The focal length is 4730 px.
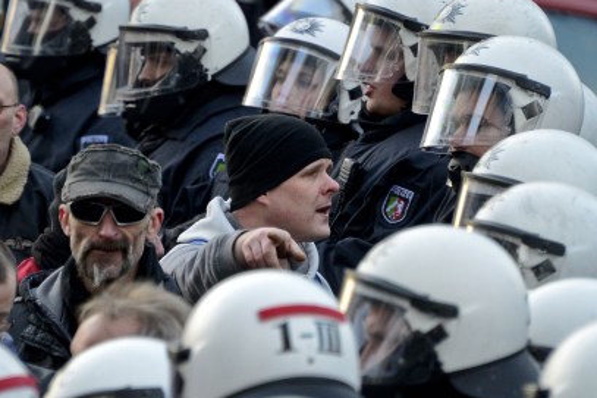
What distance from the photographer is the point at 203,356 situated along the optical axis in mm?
10003

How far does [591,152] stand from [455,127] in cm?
116

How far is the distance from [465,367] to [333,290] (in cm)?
438

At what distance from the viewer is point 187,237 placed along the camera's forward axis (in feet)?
51.7

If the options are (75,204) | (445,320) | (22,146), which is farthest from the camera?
(22,146)

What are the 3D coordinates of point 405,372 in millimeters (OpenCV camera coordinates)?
(250, 405, 11053)

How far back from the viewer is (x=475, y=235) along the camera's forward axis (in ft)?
36.4

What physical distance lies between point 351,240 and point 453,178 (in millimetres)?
414

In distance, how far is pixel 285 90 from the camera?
58.9ft

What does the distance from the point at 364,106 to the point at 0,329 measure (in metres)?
3.85

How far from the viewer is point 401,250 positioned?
10967 millimetres

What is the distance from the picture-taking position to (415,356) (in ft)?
36.1

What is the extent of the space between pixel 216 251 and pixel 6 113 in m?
3.22

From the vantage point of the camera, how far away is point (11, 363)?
10.5 m

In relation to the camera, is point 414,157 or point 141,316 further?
point 414,157

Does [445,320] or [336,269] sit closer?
[445,320]

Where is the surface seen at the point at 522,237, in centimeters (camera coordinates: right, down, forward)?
(61, 10, 1274)

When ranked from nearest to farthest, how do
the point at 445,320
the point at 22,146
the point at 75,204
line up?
the point at 445,320 → the point at 75,204 → the point at 22,146

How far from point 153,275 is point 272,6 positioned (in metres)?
10.7

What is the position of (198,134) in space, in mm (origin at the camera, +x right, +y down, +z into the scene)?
(-400, -259, 18958)

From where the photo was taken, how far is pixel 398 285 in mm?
10913

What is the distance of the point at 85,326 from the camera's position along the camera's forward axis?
11889 mm

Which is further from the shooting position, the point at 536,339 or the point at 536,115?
the point at 536,115
